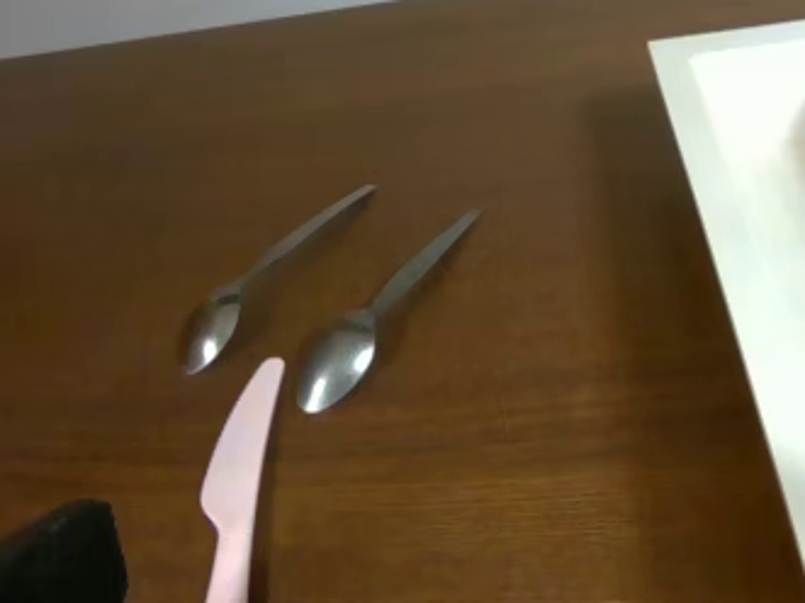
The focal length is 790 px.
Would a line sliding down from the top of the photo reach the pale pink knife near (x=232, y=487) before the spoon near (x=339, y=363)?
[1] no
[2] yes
1
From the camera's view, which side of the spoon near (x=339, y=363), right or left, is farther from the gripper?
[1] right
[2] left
2
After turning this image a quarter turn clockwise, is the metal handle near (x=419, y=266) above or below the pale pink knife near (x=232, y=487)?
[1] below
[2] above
1
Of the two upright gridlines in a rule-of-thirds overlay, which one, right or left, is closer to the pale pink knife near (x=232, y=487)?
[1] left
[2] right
1
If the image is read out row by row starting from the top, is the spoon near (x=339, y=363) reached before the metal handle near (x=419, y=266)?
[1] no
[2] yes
1
